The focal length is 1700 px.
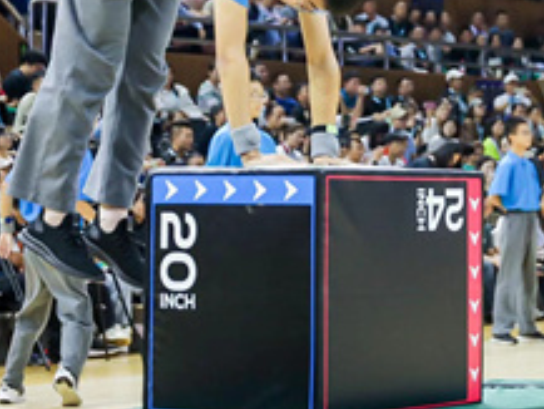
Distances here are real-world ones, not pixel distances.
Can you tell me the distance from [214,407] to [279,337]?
30cm

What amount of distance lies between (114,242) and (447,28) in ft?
63.0

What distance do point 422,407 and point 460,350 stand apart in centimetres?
24

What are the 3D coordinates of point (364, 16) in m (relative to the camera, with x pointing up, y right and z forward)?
(2.49, 1.22, 22.43)

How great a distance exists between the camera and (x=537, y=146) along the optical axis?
20.5m

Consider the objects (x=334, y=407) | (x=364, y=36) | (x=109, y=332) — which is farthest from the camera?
(x=364, y=36)

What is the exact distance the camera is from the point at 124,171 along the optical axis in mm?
5390

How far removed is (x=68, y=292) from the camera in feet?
31.8

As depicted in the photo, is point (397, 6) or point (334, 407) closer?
point (334, 407)

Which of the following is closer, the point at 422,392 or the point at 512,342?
the point at 422,392

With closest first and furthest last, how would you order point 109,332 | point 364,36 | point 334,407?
point 334,407
point 109,332
point 364,36

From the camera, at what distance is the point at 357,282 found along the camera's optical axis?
460cm

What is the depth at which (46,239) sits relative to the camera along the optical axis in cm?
539

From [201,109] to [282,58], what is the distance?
398 cm

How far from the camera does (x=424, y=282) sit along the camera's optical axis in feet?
16.0

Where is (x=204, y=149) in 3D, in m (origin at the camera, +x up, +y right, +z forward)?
(0.51, -0.62, 15.75)

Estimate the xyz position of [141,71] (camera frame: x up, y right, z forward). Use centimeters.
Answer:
(42, -41, 547)

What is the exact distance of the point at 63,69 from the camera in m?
5.28

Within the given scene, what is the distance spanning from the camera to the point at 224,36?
4877 mm

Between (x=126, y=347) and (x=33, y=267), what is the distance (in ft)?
15.5

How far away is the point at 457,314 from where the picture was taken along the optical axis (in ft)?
16.3

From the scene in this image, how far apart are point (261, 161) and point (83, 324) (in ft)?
17.7

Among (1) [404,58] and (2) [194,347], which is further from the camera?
(1) [404,58]
